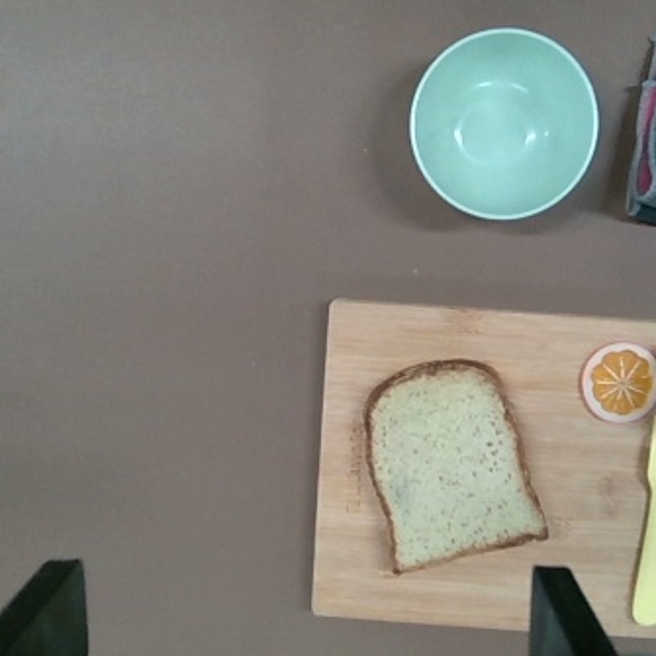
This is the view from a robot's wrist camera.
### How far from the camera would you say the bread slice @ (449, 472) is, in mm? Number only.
531

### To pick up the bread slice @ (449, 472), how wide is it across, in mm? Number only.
108

